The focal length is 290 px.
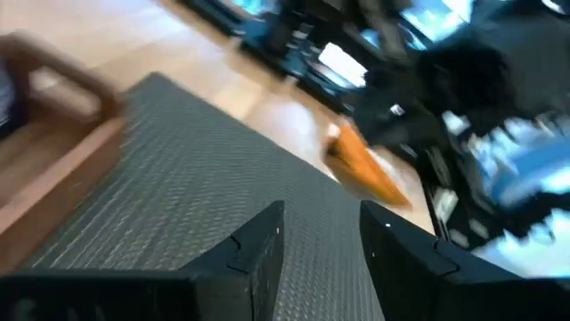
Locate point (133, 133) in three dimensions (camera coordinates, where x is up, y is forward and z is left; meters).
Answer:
(0.025, 0.244, 0.131)

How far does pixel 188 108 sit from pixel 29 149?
0.472 feet

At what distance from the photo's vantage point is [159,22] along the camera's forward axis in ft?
1.23

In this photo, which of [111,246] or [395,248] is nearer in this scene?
[395,248]

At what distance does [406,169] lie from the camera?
52.4cm

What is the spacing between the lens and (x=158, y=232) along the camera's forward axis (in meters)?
0.20

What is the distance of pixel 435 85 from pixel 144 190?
235 mm

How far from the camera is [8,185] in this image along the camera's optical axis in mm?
166

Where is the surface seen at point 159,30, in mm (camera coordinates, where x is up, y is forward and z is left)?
(167, 362, 162)

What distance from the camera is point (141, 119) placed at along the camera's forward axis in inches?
10.14

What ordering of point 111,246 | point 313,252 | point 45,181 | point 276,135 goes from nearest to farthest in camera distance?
point 45,181 < point 111,246 < point 313,252 < point 276,135

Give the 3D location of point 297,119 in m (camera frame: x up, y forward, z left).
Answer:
(0.063, 0.422, -0.014)

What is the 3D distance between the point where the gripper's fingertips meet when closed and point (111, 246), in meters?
0.14

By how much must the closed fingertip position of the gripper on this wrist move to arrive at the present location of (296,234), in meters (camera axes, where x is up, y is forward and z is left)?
(-0.049, 0.170, 0.002)

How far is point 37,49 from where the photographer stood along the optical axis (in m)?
0.16

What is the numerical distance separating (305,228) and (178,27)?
320mm

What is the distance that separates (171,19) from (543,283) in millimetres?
461

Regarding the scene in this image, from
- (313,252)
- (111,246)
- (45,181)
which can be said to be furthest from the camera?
(313,252)

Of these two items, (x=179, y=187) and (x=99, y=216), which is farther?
(x=179, y=187)

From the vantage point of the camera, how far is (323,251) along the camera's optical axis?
28.5 cm

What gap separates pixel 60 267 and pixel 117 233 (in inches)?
1.35

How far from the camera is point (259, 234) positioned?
0.07 metres

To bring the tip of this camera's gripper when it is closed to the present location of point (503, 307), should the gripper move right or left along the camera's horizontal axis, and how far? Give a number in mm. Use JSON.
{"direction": "right", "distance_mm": 21}

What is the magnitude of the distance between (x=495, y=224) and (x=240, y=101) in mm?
569

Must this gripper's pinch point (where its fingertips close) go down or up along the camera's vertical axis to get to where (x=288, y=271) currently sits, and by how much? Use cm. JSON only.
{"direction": "down", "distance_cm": 7.4}

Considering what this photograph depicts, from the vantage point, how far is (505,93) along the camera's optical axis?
0.625ft
